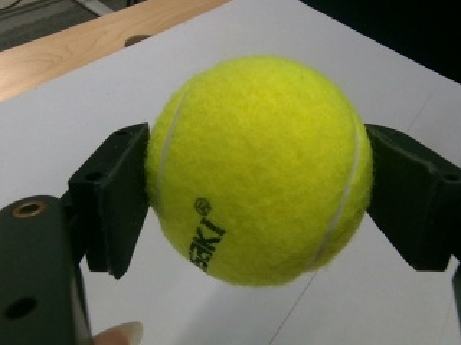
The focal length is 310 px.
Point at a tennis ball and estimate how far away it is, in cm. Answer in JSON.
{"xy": [258, 161], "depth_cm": 6.0}
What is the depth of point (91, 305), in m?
0.19
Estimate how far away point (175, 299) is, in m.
0.20
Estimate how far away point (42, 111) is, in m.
0.28
